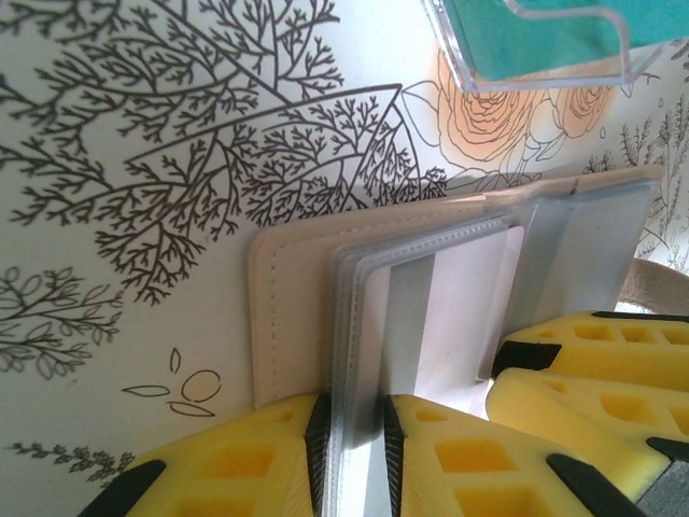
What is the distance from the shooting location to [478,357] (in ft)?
0.379

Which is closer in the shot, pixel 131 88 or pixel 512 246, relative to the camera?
pixel 131 88

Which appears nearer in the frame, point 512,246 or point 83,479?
point 83,479

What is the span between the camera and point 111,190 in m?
0.058

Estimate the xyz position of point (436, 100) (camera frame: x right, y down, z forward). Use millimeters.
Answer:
(18, -33, 86)

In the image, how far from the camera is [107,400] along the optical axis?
0.069 m

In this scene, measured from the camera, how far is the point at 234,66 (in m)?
0.061

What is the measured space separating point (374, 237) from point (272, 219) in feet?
0.071

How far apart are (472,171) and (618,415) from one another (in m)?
0.068

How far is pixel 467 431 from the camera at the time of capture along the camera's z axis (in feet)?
0.234

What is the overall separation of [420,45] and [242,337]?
0.065 meters

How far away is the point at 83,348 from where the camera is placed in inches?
2.49

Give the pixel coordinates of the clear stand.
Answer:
[622,49]

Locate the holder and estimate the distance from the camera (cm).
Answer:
[289,312], 8.1 cm

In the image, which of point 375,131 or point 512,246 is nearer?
point 375,131

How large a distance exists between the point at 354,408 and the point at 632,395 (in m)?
0.067

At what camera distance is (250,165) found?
6.8cm

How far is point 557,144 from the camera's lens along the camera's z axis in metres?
0.118

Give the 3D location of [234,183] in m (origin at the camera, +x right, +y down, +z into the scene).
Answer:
(-0.018, -0.012, 0.068)
